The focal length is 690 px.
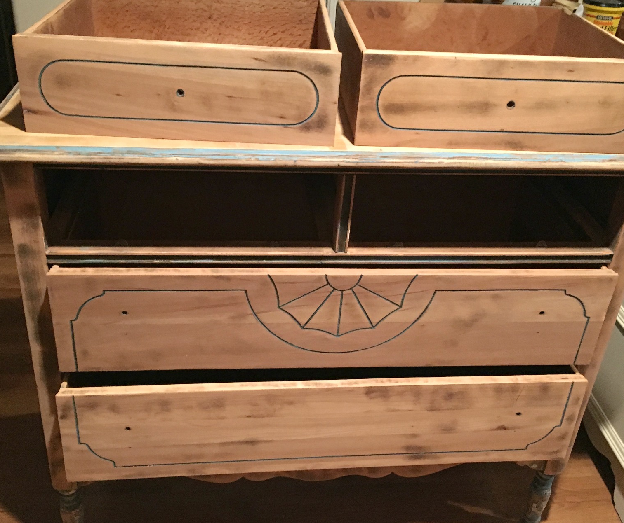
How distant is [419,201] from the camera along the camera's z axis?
4.38 feet

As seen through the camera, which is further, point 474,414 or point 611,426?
point 611,426

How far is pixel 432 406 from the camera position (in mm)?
1100

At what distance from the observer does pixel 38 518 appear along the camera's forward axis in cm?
134

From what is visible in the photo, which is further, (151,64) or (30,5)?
(30,5)

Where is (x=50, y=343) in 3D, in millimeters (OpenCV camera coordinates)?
(-388, 122, 1031)

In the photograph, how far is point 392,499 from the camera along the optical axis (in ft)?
4.67

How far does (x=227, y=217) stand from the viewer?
1.30 meters

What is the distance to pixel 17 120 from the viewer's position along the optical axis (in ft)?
3.00

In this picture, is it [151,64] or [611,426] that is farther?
[611,426]

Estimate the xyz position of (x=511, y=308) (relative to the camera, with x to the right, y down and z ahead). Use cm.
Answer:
(30, 7, 104)

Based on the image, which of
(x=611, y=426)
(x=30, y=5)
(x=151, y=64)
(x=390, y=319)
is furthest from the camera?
(x=30, y=5)

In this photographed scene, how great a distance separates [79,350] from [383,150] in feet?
1.70

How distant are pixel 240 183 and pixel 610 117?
0.67 metres

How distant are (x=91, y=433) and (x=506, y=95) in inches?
30.7

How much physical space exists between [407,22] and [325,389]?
643mm

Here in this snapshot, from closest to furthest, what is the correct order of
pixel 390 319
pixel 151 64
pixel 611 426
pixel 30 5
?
pixel 151 64
pixel 390 319
pixel 611 426
pixel 30 5

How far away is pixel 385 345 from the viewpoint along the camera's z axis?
106 cm

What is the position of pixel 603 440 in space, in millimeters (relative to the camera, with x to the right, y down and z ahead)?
(640, 393, 1485)

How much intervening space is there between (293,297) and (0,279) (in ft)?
4.51

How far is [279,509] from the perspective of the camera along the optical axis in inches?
54.7

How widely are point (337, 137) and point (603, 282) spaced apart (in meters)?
0.46

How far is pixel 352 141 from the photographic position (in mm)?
931
